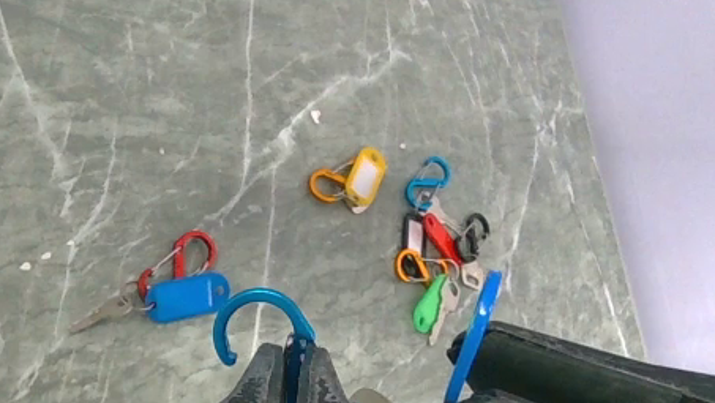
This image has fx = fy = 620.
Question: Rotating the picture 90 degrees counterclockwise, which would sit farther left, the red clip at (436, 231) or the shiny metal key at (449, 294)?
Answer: the red clip

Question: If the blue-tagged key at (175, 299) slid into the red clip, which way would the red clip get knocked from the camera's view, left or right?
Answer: right

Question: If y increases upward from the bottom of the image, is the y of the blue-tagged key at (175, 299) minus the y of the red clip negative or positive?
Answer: negative

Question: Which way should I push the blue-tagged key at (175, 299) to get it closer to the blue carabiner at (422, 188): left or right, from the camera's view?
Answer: right

